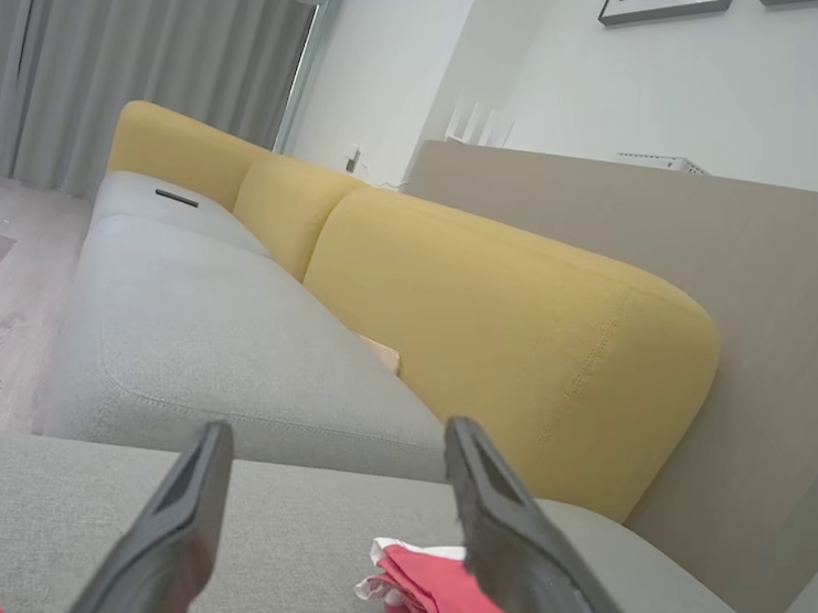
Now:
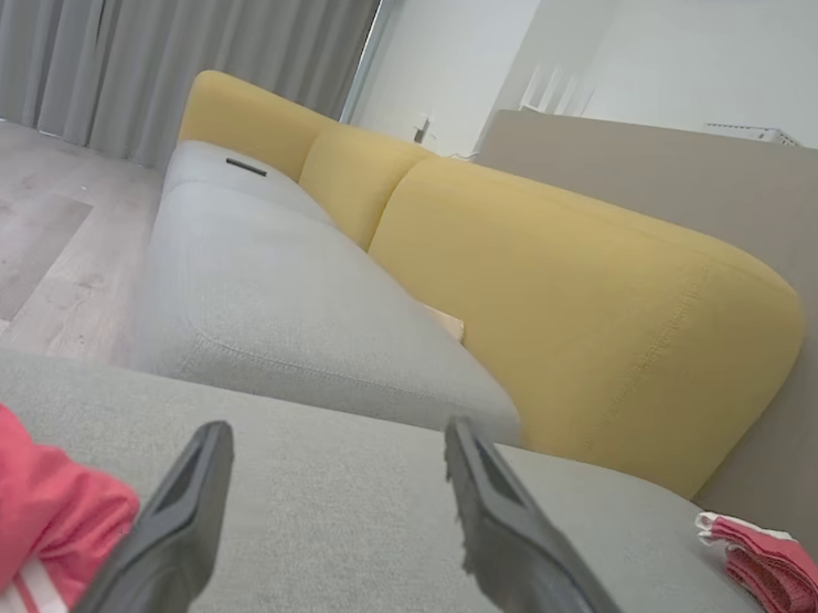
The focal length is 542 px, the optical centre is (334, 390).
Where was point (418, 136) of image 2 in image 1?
[350, 165]
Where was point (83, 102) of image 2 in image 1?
[6, 132]
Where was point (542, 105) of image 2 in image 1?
[466, 136]
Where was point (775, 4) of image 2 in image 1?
[676, 41]
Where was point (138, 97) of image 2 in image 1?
[65, 127]
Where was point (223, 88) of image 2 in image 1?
[152, 119]
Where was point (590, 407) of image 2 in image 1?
[523, 435]
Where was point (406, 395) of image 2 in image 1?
[340, 436]
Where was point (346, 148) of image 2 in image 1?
[278, 178]
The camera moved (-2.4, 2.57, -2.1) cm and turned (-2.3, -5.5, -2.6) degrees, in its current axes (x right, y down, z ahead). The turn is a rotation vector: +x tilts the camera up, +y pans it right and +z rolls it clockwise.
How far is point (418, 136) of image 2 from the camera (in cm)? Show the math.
Same point in image 1: (350, 165)
Lens distortion: small
Corrected for the turn = (350, 165) rotated by (2.3, 5.5, 2.6) degrees = (414, 139)
Parallax in x = 414 - 418 = -4 px, too small to triangulate
Depth ≈ 231.8 cm
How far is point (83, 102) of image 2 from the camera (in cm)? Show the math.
Same point in image 1: (6, 132)
Lens distortion: small
Corrected for the turn = (6, 132) rotated by (2.3, 5.5, 2.6) degrees = (80, 106)
Parallax in y = 106 - 102 = 4 px, too small to triangulate
Depth ≈ 315.5 cm
